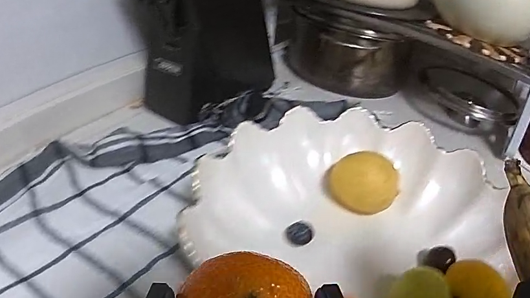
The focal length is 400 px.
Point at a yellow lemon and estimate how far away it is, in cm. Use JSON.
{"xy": [364, 182], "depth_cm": 32.5}
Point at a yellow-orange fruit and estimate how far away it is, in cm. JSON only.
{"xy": [482, 297], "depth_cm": 23.3}
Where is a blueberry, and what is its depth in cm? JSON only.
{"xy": [299, 233], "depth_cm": 31.8}
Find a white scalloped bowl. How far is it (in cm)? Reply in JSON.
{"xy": [443, 168], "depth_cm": 35.0}
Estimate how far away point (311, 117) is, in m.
0.371
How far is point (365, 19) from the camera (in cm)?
47.0
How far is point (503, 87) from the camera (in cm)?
52.7
